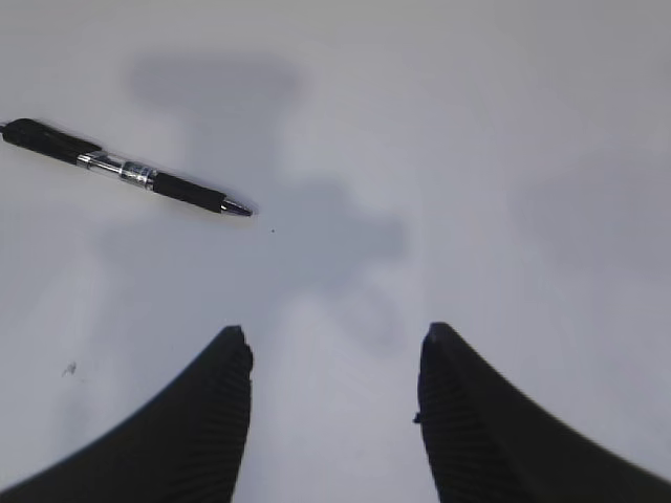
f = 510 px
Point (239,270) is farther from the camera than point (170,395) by 0.200 metres.
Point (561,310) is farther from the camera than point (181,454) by 0.224 metres.
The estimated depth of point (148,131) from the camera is 0.292 metres.
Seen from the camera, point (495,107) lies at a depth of 0.304 metres.
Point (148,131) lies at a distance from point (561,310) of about 0.254 metres.
